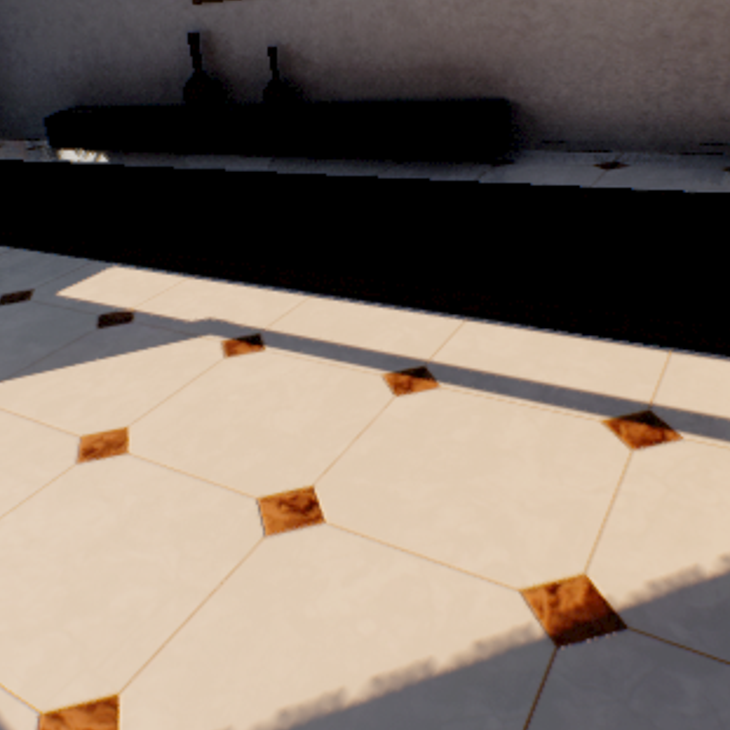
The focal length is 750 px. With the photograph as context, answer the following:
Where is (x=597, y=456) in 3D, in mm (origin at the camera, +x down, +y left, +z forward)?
(236, -647, 2266)

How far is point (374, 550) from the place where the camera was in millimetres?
1995

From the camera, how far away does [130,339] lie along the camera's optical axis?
10.5ft

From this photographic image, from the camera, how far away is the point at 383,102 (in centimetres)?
592

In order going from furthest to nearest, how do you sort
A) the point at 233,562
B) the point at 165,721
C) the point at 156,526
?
the point at 156,526 > the point at 233,562 > the point at 165,721

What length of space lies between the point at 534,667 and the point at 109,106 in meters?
7.31

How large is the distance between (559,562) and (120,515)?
117 cm

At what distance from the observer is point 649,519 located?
203 cm

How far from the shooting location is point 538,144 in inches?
216

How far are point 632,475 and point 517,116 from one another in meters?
3.94

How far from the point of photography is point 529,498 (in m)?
2.13

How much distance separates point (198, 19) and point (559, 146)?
137 inches

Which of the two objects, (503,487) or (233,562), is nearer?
(233,562)

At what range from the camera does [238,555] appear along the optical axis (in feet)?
6.59

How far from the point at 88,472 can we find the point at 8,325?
1.45m

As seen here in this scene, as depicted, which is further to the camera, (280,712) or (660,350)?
(660,350)

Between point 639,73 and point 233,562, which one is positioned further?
point 639,73

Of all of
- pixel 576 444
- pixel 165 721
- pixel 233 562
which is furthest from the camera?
pixel 576 444

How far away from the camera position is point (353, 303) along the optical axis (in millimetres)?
3327

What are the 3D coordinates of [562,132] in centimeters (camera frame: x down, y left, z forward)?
(-171, -142, 538)

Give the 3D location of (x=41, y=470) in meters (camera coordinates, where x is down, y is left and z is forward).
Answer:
(0.32, 1.03, 2.39)

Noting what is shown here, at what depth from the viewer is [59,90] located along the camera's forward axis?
7.68 meters

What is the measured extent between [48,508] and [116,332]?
3.93ft
